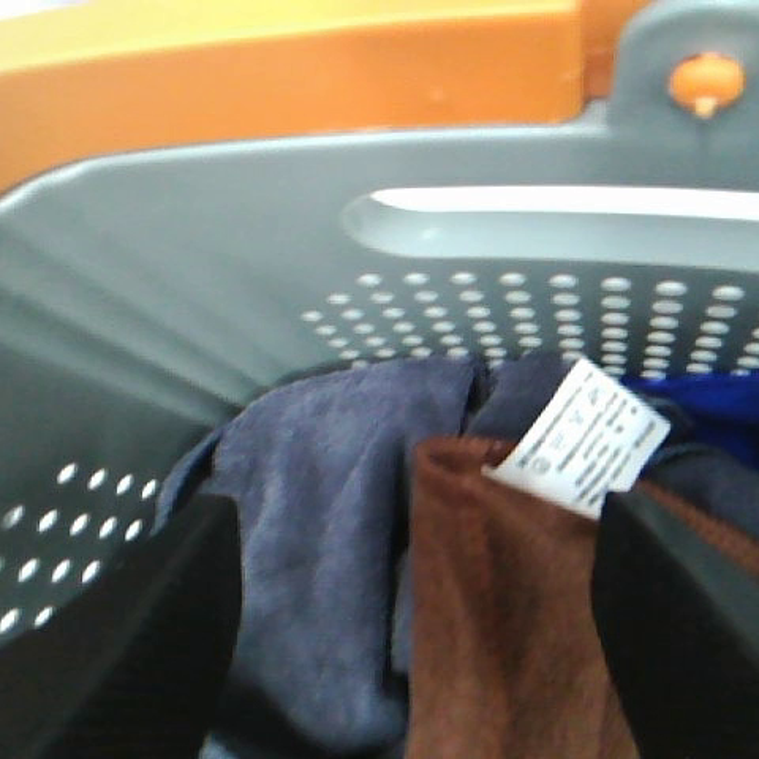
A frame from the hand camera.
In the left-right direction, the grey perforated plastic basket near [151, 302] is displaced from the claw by 0.054 m left.
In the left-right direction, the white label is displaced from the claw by 0.036 m right.
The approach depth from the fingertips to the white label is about 0.049 m.
